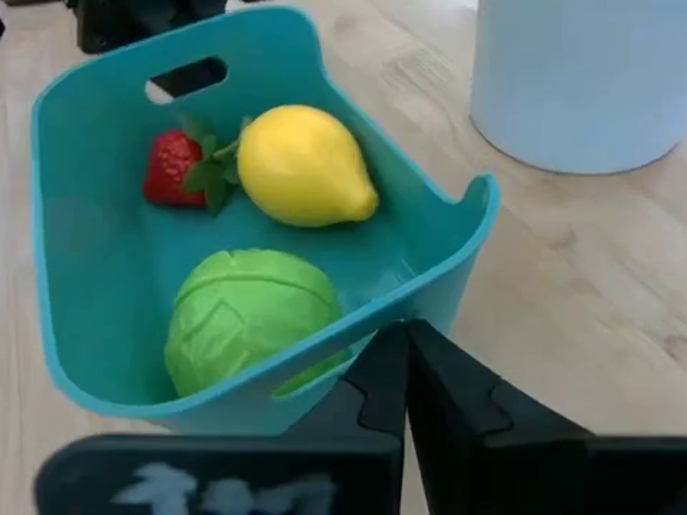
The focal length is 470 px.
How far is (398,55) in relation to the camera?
0.898 feet

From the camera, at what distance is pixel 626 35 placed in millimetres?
147

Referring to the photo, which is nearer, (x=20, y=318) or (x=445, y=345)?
(x=445, y=345)

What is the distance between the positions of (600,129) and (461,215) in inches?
3.51

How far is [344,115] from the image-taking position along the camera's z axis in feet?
0.583

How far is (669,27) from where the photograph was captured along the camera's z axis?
0.479 feet

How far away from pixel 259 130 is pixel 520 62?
101 mm

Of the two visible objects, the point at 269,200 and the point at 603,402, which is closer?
the point at 603,402

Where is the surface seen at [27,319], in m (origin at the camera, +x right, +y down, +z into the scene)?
(-0.123, 0.024, 0.184)

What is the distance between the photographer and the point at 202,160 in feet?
0.629

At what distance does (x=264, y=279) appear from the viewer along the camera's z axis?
0.125m

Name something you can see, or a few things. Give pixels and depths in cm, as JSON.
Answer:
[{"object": "small red strawberry", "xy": [176, 165], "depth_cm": 19.1}]

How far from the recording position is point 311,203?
0.535 feet

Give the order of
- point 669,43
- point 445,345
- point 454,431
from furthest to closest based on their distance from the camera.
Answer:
point 669,43
point 445,345
point 454,431

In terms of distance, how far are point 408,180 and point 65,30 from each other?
0.351 meters

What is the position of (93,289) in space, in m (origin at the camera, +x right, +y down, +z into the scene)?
(-0.071, 0.009, 0.134)

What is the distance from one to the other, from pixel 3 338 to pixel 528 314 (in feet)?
0.640

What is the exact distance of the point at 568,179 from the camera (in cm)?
19.3
